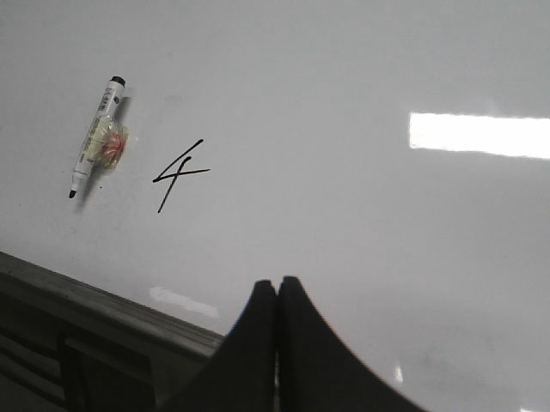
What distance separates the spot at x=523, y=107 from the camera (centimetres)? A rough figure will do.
30 centimetres

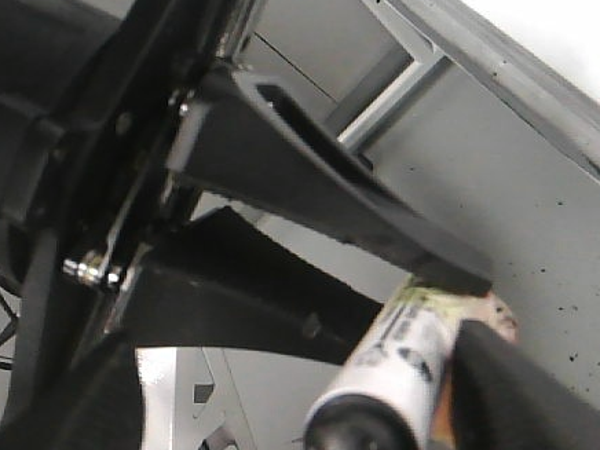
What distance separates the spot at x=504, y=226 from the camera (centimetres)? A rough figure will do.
126 centimetres

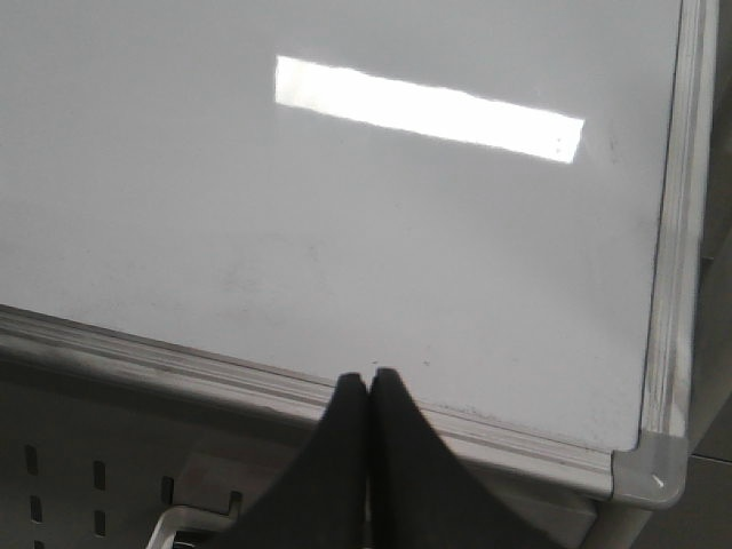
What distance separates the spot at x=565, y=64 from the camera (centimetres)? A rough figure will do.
28 centimetres

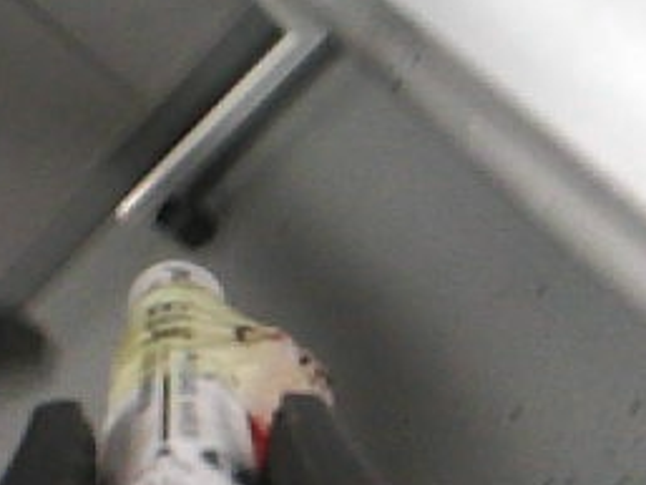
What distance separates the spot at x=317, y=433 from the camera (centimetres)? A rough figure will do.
11 centimetres

